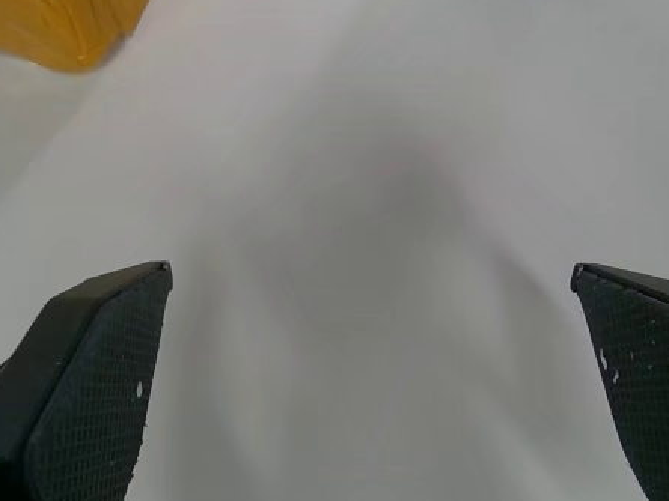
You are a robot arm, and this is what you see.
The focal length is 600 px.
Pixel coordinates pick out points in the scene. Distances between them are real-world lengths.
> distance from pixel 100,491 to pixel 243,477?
7.3 centimeters
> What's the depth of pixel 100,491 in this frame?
7.1 centimeters
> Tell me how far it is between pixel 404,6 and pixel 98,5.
9.0 centimeters
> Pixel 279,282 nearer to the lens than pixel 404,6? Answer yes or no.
yes
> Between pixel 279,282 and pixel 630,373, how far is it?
8.8 centimeters
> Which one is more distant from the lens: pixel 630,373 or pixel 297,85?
pixel 297,85
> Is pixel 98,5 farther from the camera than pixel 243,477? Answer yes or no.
yes
